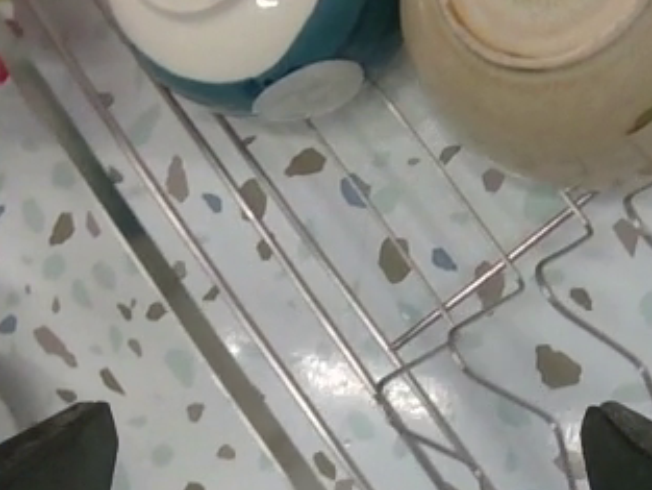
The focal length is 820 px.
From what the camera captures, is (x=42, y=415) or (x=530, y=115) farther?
(x=42, y=415)

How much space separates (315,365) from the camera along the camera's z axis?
356 millimetres

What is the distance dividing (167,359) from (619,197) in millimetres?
217

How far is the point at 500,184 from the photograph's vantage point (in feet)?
1.04

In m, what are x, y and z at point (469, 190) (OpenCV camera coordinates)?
(0.056, -0.021, 0.322)

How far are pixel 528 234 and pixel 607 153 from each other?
0.08m

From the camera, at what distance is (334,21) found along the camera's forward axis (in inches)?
10.49

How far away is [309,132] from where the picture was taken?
1.152 ft

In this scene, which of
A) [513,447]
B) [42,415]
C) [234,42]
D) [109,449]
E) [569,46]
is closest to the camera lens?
[109,449]

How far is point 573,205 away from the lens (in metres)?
0.30

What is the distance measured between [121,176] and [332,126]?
0.11 metres

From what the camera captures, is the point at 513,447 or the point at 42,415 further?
the point at 42,415

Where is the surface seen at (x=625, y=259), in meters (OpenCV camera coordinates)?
(0.110, 0.005, 0.297)

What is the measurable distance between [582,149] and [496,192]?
83 millimetres

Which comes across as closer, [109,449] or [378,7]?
[109,449]

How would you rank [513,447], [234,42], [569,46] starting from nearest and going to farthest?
1. [569,46]
2. [234,42]
3. [513,447]

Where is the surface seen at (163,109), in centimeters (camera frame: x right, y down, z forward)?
(-7.4, -6.1, 38.3)

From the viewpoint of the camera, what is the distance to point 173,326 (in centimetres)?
38.7

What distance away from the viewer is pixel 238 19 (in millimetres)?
266

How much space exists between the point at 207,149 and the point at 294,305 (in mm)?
80

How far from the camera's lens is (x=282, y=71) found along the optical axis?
0.27 m

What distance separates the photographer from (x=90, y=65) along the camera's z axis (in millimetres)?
401

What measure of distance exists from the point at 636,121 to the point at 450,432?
156 millimetres
